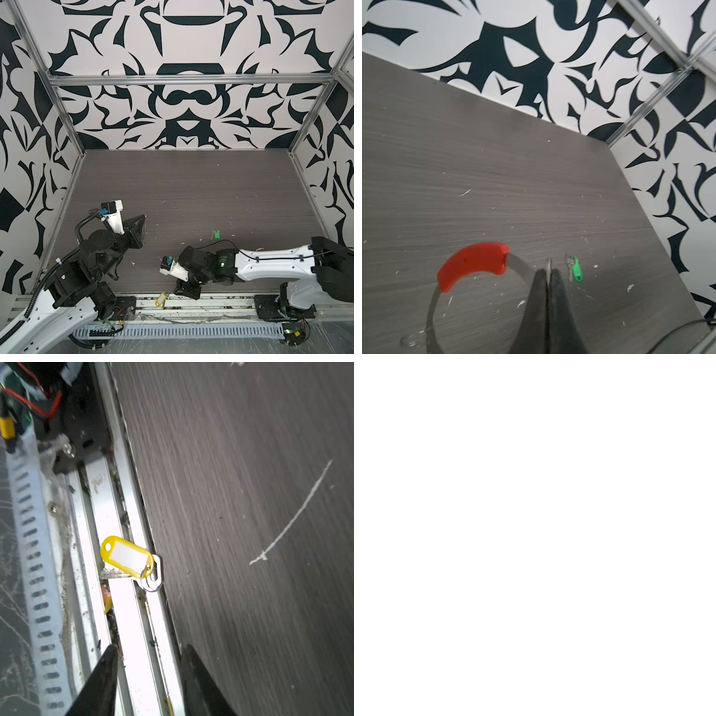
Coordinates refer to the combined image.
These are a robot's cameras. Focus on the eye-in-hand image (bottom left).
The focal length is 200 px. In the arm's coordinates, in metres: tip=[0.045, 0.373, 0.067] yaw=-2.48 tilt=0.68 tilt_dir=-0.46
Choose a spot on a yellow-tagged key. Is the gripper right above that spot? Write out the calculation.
Yellow-tagged key: at (126, 557)
Spot straight below the gripper: (172, 623)
Error right in the picture: about -0.036 m
Error up in the picture: about 0.047 m
Picture right, in the arm's axes = (cos(yaw), sin(yaw)) = (cos(-2.48), sin(-2.48)) = (-0.789, -0.614)
Picture up, in the arm's axes = (-sin(yaw), cos(yaw)) = (0.614, -0.789)
Move = error right * picture right + error up * picture up = -0.036 * (-0.789, -0.614) + 0.047 * (0.614, -0.789) = (0.057, -0.015) m
Target = tip + move = (0.045, 0.373) + (0.057, -0.015) = (0.102, 0.358) m
Length of the move = sqrt(0.057^2 + (-0.015)^2) = 0.059 m
Lined up (within 0.02 m)? 0.059 >= 0.02, so no
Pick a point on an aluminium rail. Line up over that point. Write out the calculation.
Aluminium rail: at (122, 622)
Spot straight below the gripper: (172, 623)
Error right in the picture: about -0.040 m
Error up in the picture: about -0.001 m
Picture right, in the arm's axes = (cos(yaw), sin(yaw)) = (cos(-2.48), sin(-2.48)) = (-0.789, -0.614)
Picture up, in the arm's axes = (-sin(yaw), cos(yaw)) = (0.614, -0.789)
Move = error right * picture right + error up * picture up = -0.040 * (-0.789, -0.614) + (-0.001) * (0.614, -0.789) = (0.031, 0.025) m
Target = tip + move = (0.045, 0.373) + (0.031, 0.025) = (0.076, 0.398) m
Length of the move = sqrt(0.031^2 + 0.025^2) = 0.040 m
Lined up to begin with (within 0.02 m)? 0.040 >= 0.02, so no
